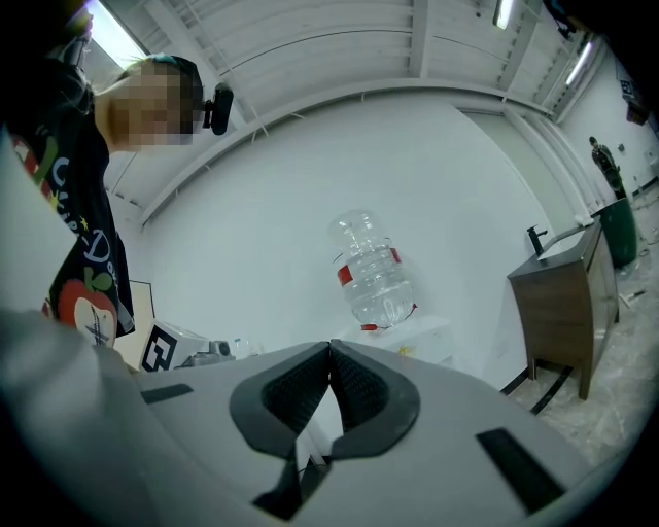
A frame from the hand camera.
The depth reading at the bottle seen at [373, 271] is 50.0 centimeters.
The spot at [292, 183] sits 99.7 centimeters from the camera.
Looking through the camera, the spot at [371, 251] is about 51.7 centimeters away.
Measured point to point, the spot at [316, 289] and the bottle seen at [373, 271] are 39.5 centimeters apart.
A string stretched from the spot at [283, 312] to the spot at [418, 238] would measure 84.0 centimeters.
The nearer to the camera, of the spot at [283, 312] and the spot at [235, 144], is the spot at [283, 312].
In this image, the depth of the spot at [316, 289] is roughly 81.2 centimeters.
